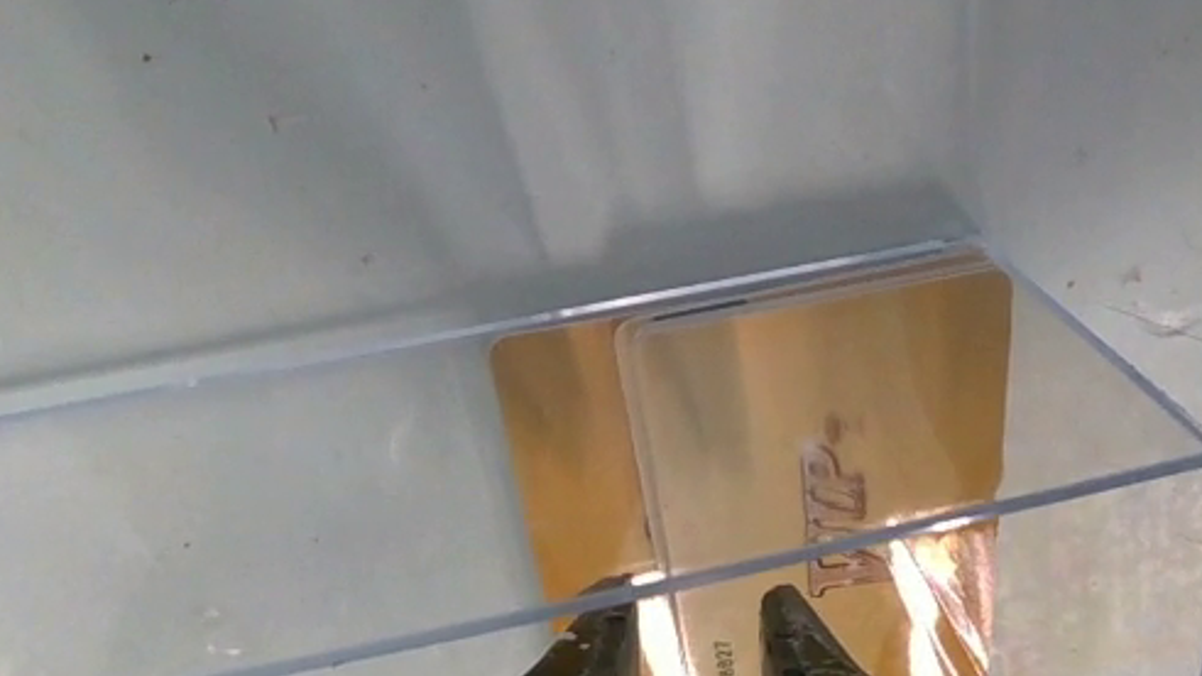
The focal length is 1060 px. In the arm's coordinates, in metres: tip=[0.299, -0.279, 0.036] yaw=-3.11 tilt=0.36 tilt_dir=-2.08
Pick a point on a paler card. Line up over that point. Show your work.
Paler card: at (813, 464)
Going straight down, the gripper lands at: (676, 541)
Error right in the image ≈ 0.020 m
Error up in the image ≈ 0.011 m
Image right, in the arm's axes = (cos(yaw), sin(yaw)) = (cos(-3.11), sin(-3.11)) = (-1.000, -0.032)
Image up, in the arm's axes = (-sin(yaw), cos(yaw)) = (0.032, -1.000)
Move = error right × image right + error up × image up = 0.020 × (-1.000, -0.032) + 0.011 × (0.032, -1.000) = (-0.020, -0.012) m
Goal = tip + move = (0.299, -0.279) + (-0.020, -0.012) = (0.279, -0.291) m
Length of the move = √((-0.020)² + (-0.012)²) = 0.023 m
Lined up to begin with (within 0.02 m)? 0.023 ≥ 0.02, so no
